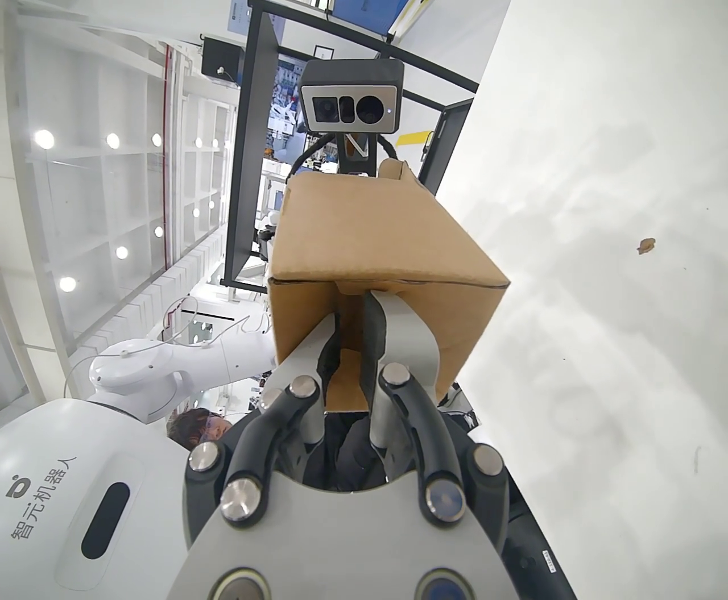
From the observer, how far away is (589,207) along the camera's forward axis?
0.25m

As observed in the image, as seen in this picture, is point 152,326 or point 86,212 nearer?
point 86,212

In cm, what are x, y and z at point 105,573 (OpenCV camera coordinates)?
(-21.5, 23.4, 22.2)

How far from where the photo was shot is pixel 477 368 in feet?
1.22

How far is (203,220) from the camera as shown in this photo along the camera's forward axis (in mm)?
5151

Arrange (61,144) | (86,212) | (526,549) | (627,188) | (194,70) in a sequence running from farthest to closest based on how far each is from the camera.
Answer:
1. (194,70)
2. (86,212)
3. (61,144)
4. (526,549)
5. (627,188)

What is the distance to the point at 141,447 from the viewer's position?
0.31 meters

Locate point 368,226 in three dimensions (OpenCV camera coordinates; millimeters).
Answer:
(8, -38, 133)

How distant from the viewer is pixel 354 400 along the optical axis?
153 mm

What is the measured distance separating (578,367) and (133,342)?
23.58 inches

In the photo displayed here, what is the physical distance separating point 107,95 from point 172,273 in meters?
2.53

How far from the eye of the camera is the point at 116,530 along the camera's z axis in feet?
0.81

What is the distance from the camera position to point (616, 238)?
8.78 inches

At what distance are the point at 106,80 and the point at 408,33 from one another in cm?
385.8

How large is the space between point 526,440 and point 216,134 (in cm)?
620.3

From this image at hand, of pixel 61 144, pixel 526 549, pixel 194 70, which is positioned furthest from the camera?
pixel 194 70

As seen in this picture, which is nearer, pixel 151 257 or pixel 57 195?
pixel 57 195

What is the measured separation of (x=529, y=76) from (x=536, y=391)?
1.357 ft

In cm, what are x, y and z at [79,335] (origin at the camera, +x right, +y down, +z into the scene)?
(-355.0, 37.8, 350.5)

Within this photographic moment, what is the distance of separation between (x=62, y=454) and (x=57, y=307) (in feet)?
13.29

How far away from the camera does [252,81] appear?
683 mm

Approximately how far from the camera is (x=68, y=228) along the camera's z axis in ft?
10.38
